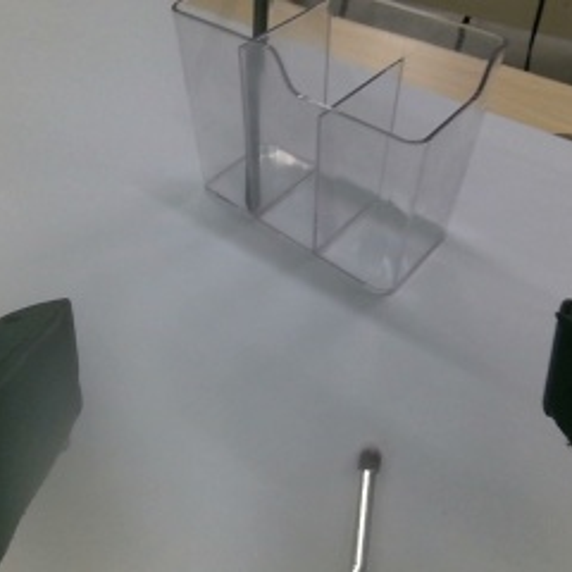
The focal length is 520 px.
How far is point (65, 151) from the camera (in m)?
0.325
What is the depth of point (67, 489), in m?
0.191
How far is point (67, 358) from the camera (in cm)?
8.4
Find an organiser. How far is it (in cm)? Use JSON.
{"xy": [339, 108], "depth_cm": 20.4}
